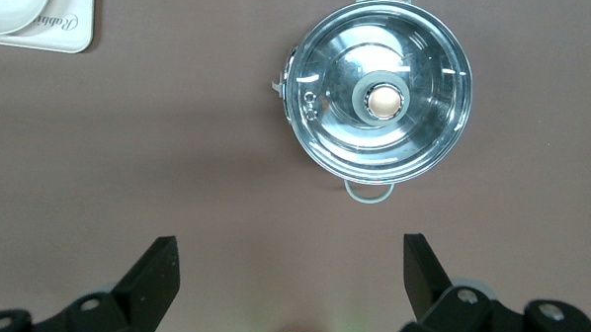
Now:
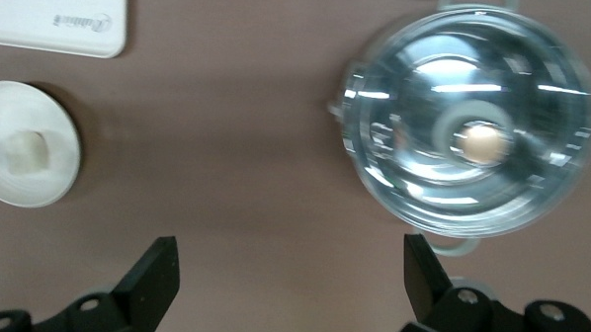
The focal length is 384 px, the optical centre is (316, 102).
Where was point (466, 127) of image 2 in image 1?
[375, 90]
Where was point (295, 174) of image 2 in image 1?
[247, 149]
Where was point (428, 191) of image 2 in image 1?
[354, 150]
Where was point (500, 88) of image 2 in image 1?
[409, 66]
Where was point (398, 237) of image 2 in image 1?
[338, 200]
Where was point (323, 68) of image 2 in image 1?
[268, 56]
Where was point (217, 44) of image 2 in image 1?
[177, 38]
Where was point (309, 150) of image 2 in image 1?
[259, 127]
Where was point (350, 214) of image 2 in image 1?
[296, 182]
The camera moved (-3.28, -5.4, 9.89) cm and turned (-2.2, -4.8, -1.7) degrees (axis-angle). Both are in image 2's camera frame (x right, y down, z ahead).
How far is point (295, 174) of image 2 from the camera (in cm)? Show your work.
In image 1: (247, 149)
Lens distortion: small
Without the rotation = (247, 149) rotated by (2.2, 4.8, 1.7) degrees = (279, 132)
Disparity in y = 132 - 174 = -42 px
Pixels from centre = 132 - 102 = 30 px
Depth = (focal length * move down - pixels from centre * move ahead) / disparity = (384 * (-5.4) - 30 * 9.89) / (-42) = (-2073.6 - 296.7) / (-42) = -2370.3 / (-42) = 56.4 cm
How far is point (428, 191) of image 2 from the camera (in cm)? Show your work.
In image 1: (354, 150)
Lens distortion: small
Without the rotation = (354, 150) rotated by (2.2, 4.8, 1.7) degrees = (385, 137)
Disparity in y = 137 - 191 = -54 px
Pixels from centre = 137 - 102 = 35 px
Depth = (focal length * move down - pixels from centre * move ahead) / disparity = (384 * (-5.4) - 35 * 9.89) / (-54) = (-2073.6 - 346.15) / (-54) = -2419.75 / (-54) = 44.8 cm
